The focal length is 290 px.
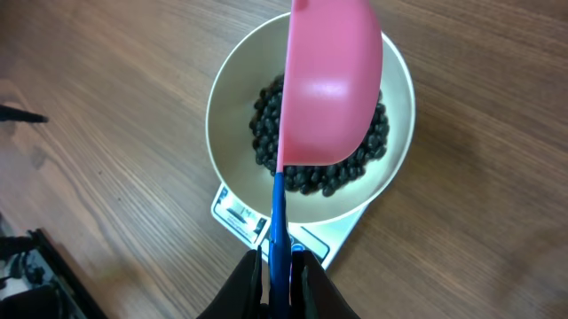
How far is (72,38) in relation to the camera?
1.686 feet

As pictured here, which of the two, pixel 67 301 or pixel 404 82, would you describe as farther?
pixel 67 301

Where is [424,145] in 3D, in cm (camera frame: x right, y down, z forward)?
(13.8, -1.3, 27.6)

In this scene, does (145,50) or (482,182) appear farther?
(145,50)

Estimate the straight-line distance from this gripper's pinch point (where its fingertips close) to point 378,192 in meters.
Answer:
0.118

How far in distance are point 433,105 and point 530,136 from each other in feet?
0.265

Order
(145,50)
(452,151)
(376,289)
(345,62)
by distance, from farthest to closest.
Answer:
(145,50) > (376,289) > (452,151) > (345,62)

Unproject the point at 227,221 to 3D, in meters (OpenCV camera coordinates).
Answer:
(-0.063, 0.074, 0.342)

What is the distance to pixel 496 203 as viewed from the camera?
25.1cm

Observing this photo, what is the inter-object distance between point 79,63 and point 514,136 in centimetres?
63.1

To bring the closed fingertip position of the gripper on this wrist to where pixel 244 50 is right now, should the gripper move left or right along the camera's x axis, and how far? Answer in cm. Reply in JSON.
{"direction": "left", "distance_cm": 3.2}

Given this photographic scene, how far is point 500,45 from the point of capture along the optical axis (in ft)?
0.836

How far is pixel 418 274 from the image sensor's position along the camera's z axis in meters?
0.273

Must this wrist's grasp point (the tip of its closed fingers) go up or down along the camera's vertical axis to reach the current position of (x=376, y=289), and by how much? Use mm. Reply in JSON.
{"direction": "down", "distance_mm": 96}

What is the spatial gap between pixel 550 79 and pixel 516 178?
87 mm

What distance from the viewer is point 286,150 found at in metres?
0.116

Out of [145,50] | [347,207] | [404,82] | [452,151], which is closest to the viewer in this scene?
[404,82]

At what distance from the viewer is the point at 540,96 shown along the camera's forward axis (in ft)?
0.793

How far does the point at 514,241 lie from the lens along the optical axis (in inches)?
9.63

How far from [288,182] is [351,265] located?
0.114 m

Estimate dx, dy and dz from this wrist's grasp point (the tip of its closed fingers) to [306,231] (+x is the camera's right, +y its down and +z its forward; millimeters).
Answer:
(26, 40, 201)

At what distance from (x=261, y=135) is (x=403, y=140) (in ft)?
0.438

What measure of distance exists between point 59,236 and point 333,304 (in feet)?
1.997

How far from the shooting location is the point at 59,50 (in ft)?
1.739

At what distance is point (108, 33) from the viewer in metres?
0.475

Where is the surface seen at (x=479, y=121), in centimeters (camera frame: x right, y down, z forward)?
(18.0, -3.4, 25.9)

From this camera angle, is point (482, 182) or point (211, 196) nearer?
point (482, 182)
